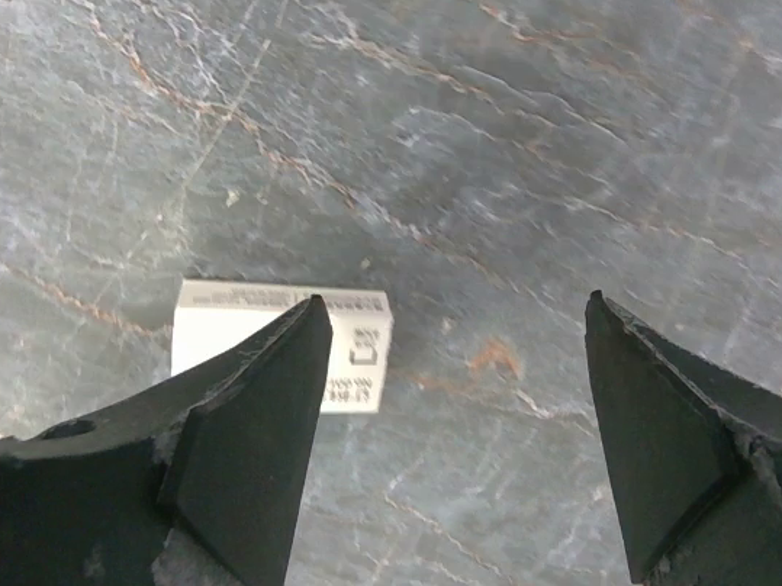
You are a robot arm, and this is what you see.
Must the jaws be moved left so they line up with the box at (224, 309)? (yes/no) yes
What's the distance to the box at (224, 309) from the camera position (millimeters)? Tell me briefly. Looks like 156 mm.
